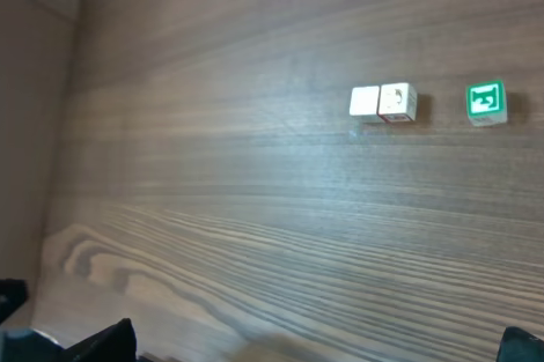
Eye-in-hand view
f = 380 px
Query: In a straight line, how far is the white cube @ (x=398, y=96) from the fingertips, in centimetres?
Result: around 32.0 centimetres
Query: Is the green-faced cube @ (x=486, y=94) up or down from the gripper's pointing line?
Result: up
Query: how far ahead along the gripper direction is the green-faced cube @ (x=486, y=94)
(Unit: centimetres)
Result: around 26.8 centimetres
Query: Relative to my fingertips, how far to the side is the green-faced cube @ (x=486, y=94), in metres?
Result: right by 0.147 metres
